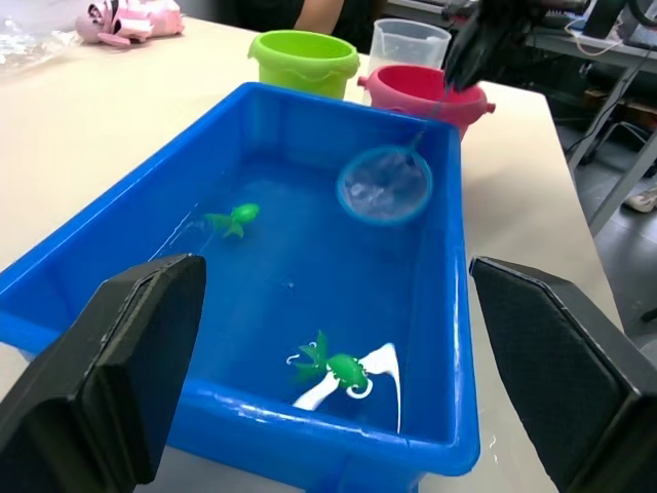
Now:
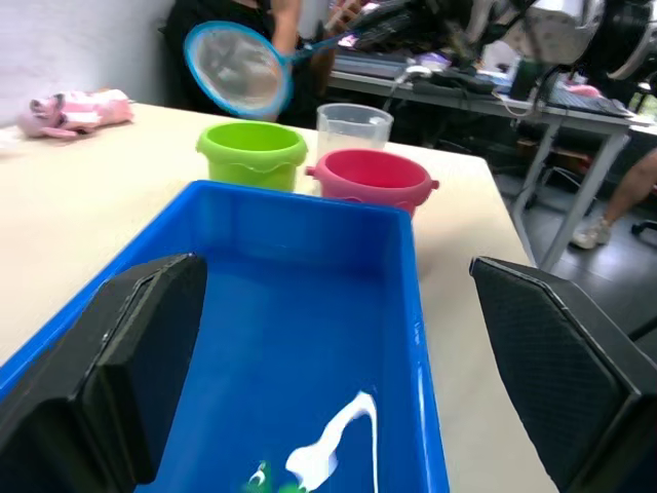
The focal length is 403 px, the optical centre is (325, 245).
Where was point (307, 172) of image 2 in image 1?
[358, 82]
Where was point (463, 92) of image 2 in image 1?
[530, 26]
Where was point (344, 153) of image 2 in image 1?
[397, 68]
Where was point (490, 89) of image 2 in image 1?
[562, 24]
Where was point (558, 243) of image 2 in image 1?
[610, 204]
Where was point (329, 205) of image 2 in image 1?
[377, 115]
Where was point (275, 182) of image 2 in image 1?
[325, 91]
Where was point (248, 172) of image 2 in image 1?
[299, 80]
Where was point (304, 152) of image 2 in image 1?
[356, 65]
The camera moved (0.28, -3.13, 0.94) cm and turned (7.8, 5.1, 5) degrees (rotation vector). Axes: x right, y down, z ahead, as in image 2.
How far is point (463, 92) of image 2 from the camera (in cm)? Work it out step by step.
Match in image 1: (530, 26)
Lens distortion: small
With the camera's turn undone = (530, 26) rotated by (-7.8, -5.1, -5) degrees = (460, 85)
Parallax in y = 85 - 92 = -7 px, too small to triangulate
Estimated depth ≈ 119.1 cm
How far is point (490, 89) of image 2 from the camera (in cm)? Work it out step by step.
Match in image 1: (562, 24)
Lens distortion: small
With the camera's turn undone = (562, 24) rotated by (-7.8, -5.1, -5) degrees = (488, 82)
Parallax in y = 82 - 89 = -7 px, too small to triangulate
Estimated depth ≈ 119.1 cm
